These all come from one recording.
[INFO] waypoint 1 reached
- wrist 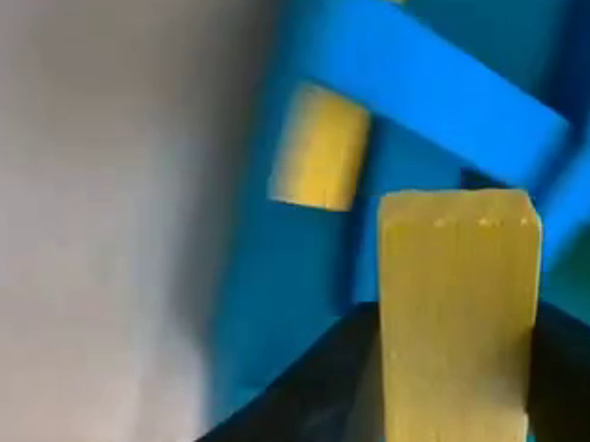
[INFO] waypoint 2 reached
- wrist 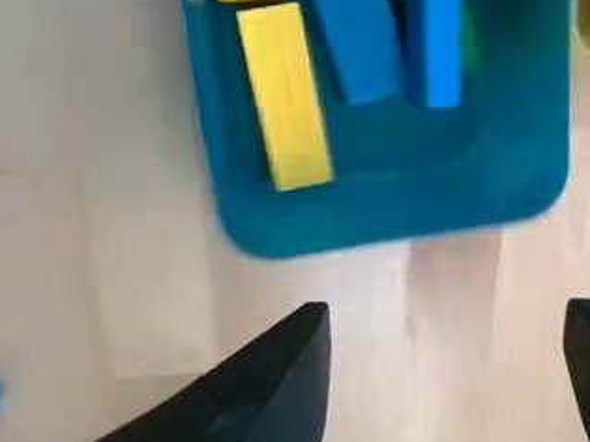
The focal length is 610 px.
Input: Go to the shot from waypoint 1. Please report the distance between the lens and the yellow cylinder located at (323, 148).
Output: approximately 0.164 metres
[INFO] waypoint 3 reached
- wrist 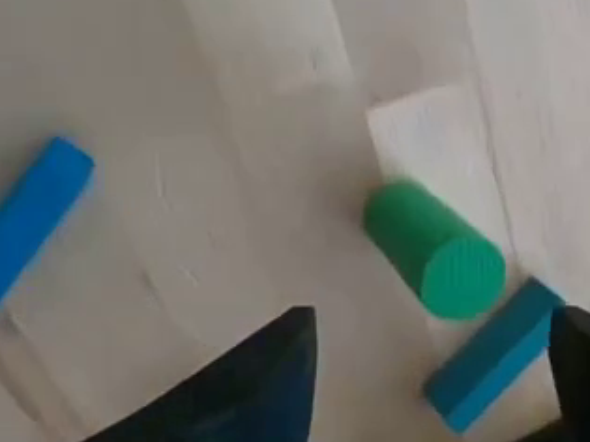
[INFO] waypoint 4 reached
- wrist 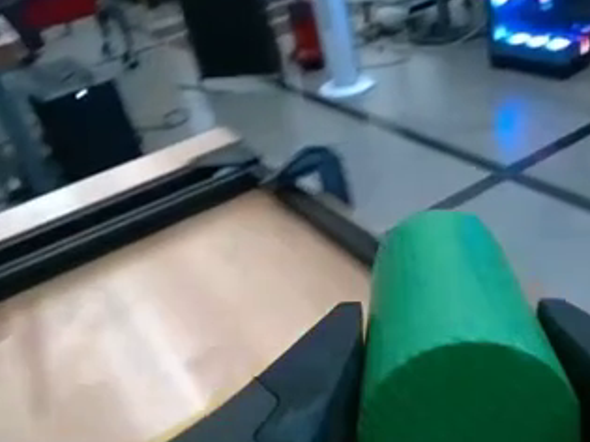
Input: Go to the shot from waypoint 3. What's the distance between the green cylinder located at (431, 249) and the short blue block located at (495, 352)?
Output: approximately 0.094 metres
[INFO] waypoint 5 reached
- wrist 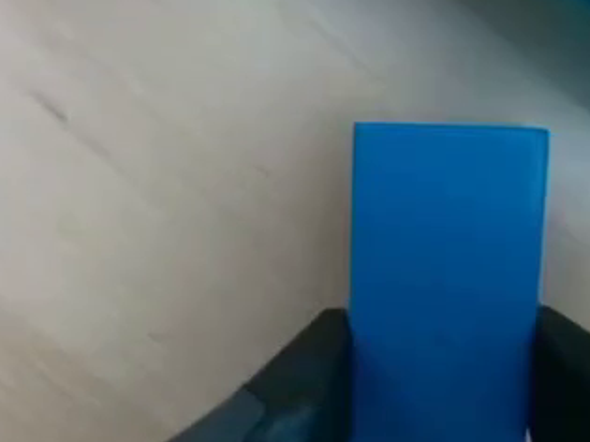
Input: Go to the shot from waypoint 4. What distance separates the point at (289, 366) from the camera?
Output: approximately 0.080 metres
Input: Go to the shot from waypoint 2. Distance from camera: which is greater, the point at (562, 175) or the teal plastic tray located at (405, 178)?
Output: the teal plastic tray located at (405, 178)
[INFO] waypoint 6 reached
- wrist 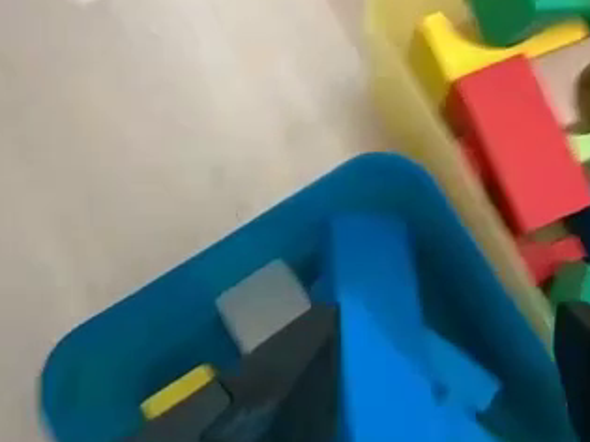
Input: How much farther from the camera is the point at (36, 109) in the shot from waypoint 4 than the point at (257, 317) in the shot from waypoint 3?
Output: 1.994 metres
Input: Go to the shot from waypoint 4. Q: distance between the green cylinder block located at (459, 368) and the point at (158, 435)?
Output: approximately 0.333 metres
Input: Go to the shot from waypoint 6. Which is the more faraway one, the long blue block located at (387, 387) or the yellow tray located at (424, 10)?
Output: the yellow tray
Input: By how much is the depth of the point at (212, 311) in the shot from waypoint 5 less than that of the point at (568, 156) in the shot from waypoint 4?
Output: 2.023 metres
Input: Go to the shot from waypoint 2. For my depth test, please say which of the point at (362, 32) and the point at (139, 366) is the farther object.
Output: the point at (139, 366)
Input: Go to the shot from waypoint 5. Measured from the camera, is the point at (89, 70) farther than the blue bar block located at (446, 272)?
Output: yes
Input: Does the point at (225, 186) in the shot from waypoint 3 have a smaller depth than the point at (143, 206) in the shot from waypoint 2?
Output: yes
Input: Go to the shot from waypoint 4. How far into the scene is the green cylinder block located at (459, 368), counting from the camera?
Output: approximately 0.075 metres
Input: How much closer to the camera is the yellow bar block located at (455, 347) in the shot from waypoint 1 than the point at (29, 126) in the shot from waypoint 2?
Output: 0.167 metres
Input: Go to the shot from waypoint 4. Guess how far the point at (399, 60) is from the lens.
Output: approximately 3.453 metres
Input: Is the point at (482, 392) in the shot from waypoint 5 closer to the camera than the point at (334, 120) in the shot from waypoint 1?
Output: yes
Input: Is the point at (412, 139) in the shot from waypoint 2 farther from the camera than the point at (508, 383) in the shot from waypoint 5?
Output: yes
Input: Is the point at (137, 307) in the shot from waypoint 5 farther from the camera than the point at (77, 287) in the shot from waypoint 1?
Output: no
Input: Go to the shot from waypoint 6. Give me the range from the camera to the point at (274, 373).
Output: approximately 0.078 metres
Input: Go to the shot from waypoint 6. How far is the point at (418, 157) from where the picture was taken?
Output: approximately 0.221 metres
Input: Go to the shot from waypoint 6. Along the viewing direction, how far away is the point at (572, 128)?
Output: approximately 0.220 metres
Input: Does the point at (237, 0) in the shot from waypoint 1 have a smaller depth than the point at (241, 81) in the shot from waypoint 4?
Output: yes
